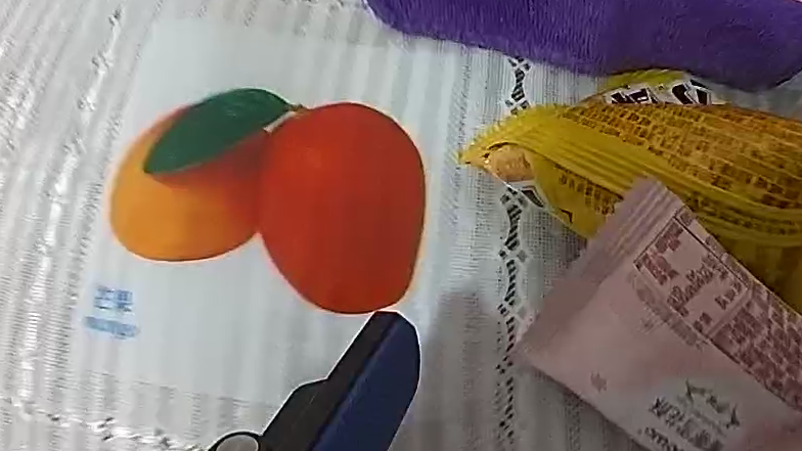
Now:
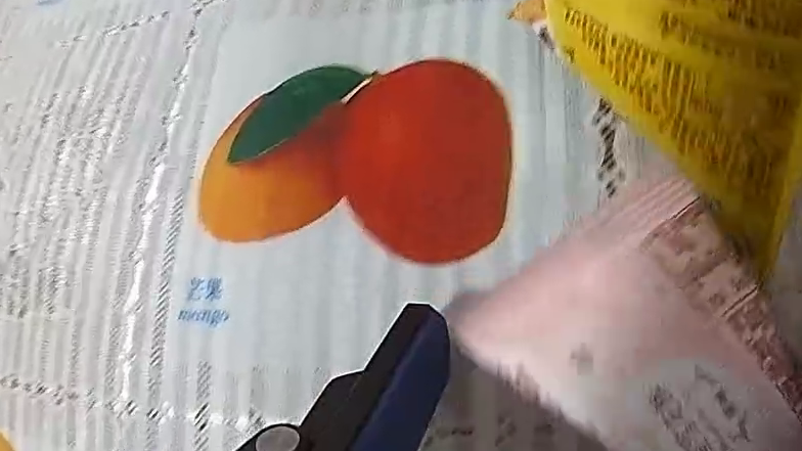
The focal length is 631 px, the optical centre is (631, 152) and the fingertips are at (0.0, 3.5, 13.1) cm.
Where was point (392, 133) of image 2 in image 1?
[313, 174]
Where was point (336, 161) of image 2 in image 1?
[255, 192]
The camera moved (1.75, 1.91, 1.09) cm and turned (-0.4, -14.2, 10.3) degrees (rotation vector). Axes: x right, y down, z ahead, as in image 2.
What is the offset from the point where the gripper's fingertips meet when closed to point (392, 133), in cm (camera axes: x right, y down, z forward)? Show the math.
Match in image 1: (313, 174)
Lens distortion: too large to triangulate
Depth ~ 14.0 cm
Right of the camera ~ -5.6 cm
Down from the camera ~ -0.4 cm
From the fingertips = (right, down, depth) - fingertips = (-5.6, -0.4, 14.0) - (0.0, 3.5, 13.1) = (-5.6, -3.9, 0.9) cm
Between the fingers? no
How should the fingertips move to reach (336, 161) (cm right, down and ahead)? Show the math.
Match in image 1: (255, 192)
Lens distortion: too large to triangulate
Depth ~ 13.6 cm
Right of the camera ~ -6.9 cm
Down from the camera ~ 0.2 cm
From the fingertips = (right, down, depth) - fingertips = (-6.9, 0.2, 13.6) - (0.0, 3.5, 13.1) = (-6.9, -3.3, 0.5) cm
Between the fingers? no
